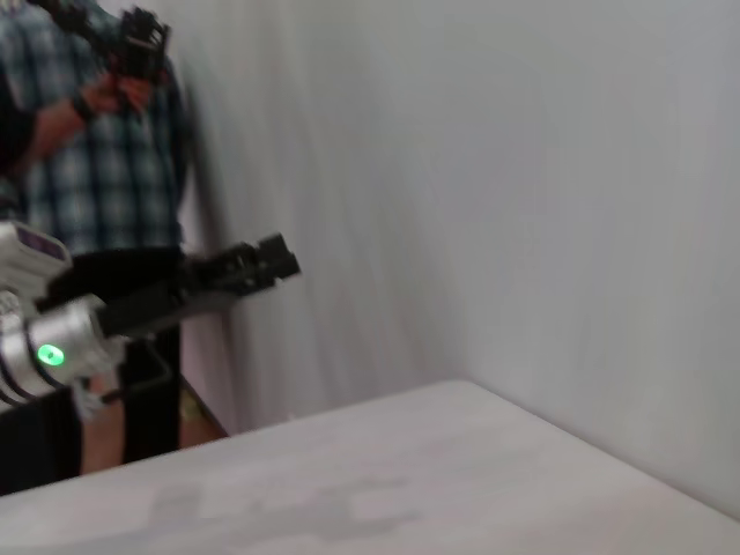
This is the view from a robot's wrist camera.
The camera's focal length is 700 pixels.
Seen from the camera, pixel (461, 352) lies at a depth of 887 mm.
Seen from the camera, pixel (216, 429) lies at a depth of 2051 mm.
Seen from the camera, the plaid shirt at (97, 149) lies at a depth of 1316 mm.
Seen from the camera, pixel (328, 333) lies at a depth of 1270 mm.
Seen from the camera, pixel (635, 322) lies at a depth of 616 mm.
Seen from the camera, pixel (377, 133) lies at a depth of 968 mm.
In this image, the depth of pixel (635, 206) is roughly 588 mm.
